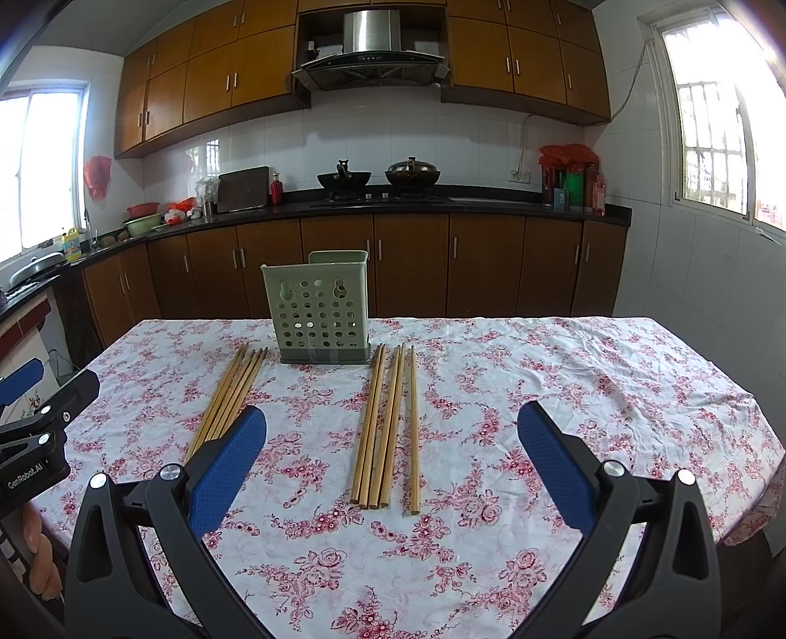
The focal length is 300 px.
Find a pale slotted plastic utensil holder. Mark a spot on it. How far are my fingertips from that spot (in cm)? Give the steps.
Where the fingertips would meet: pixel (395, 403), depth: about 12.9 cm
Pale slotted plastic utensil holder: pixel (318, 300), depth: about 36.9 cm
Ahead = object depth - fingertip depth = 36.9 - 12.9 = 24.0 cm
Right of the fingertips: about -9.4 cm
Down from the fingertips: about -6.0 cm
Distance = sqrt(ahead^2 + right^2 + down^2) = sqrt(24.0^2 + (-9.4)^2 + (-6.0)^2) = 26.5 cm
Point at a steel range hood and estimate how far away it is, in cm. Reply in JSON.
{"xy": [372, 58], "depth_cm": 117.1}
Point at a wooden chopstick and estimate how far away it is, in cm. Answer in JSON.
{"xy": [372, 389], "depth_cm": 35.0}
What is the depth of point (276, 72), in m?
1.23
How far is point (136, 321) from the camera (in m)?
1.40
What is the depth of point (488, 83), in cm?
127.1
